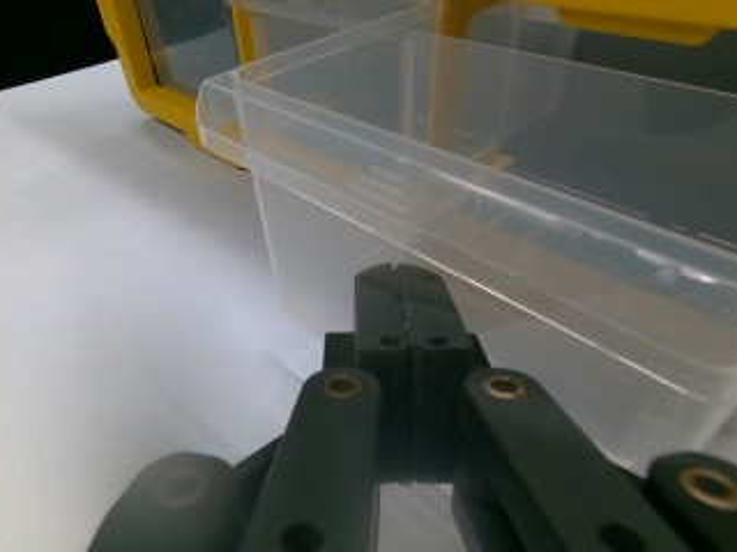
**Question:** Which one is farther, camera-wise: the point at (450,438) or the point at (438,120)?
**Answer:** The more distant is the point at (438,120).

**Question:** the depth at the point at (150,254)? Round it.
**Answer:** Approximately 23 centimeters.

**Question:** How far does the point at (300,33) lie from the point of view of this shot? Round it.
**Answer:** Close to 23 centimeters.

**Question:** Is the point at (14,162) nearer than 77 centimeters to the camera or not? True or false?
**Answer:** true

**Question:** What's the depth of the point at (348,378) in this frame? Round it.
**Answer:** Close to 7 centimeters.

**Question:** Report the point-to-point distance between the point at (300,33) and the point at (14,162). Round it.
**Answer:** Straight line: 22 centimeters.

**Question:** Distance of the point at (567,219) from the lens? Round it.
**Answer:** It's 7 centimeters away.

